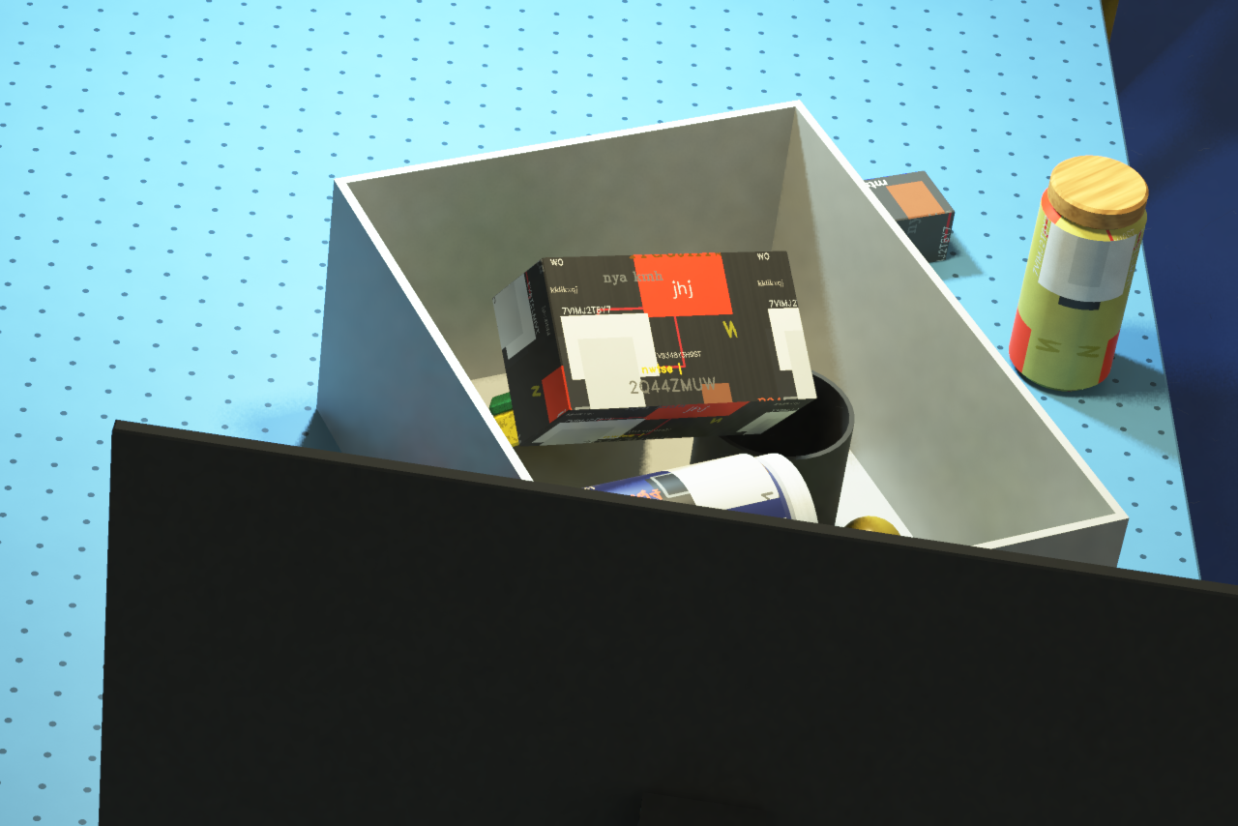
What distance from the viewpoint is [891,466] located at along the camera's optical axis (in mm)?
2286

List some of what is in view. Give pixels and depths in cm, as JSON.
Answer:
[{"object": "jar", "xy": [1078, 273], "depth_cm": 234.1}]

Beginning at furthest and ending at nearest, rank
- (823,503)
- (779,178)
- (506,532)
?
1. (779,178)
2. (823,503)
3. (506,532)

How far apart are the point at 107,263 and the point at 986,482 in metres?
0.586

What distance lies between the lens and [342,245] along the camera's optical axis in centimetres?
221.4

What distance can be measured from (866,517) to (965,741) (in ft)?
1.887

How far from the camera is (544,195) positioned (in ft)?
7.466

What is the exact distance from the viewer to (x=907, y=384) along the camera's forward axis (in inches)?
88.46

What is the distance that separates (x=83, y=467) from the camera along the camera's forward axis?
2.248m

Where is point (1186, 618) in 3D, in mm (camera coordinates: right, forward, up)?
(236, 1602, -85)

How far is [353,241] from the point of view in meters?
2.195

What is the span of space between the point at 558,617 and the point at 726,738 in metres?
0.097

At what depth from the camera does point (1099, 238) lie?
2.325m

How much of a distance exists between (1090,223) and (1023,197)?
0.803 feet

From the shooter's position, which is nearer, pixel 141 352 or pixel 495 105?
pixel 141 352

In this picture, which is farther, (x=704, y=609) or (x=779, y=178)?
(x=779, y=178)

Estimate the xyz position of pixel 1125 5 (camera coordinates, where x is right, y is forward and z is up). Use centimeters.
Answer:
(51.7, 393.5, 41.6)

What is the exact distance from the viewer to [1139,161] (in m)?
3.720
